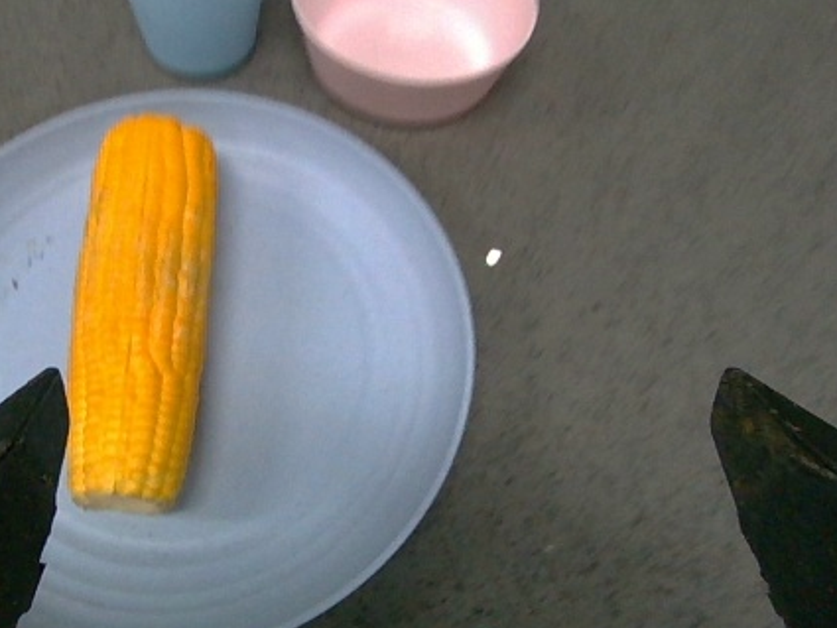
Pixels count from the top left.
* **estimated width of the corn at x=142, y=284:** 5 cm.
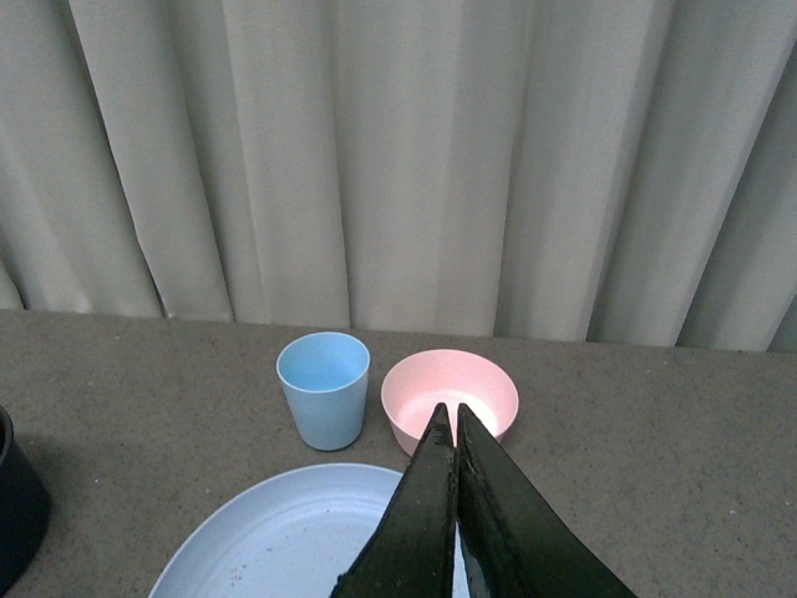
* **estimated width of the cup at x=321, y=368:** 6 cm.
